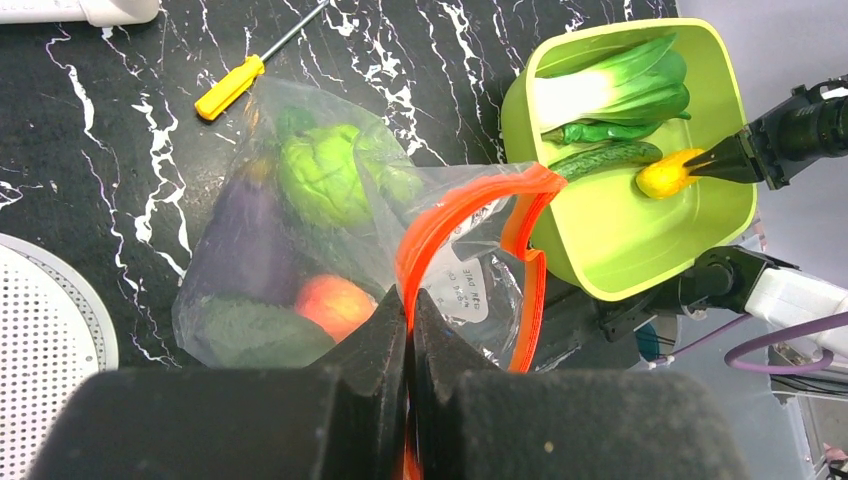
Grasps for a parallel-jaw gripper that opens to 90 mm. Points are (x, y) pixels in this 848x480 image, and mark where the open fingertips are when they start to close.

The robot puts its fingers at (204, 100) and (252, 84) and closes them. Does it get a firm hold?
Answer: No

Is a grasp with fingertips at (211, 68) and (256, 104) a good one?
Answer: Yes

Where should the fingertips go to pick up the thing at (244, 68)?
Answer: [[211, 73], [250, 106]]

